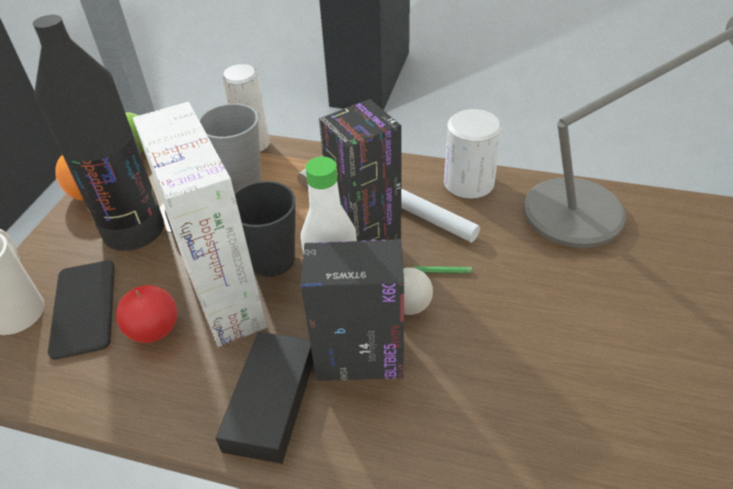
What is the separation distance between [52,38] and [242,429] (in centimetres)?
46.3

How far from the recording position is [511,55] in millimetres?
2848

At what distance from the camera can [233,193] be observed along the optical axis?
2.021 feet

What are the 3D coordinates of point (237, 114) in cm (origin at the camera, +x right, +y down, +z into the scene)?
(-18.9, -19.0, 92.2)

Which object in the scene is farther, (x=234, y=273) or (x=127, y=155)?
(x=127, y=155)

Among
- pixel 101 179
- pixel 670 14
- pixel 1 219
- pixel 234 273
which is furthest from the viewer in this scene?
pixel 670 14

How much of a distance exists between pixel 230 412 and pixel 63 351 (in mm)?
242

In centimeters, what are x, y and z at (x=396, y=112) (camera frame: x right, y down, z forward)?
(12.2, -53.5, 256.1)

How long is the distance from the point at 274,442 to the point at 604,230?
0.508 metres

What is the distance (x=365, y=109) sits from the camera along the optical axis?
2.401 feet

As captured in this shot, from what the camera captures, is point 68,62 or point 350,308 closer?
point 350,308

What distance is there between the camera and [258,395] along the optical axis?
2.185 ft

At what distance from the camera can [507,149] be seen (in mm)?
2363

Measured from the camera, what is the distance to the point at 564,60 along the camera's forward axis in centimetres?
279.8

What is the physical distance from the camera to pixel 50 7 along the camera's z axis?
3383mm

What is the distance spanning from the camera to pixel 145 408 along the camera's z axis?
698mm

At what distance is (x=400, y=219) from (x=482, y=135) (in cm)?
16.3
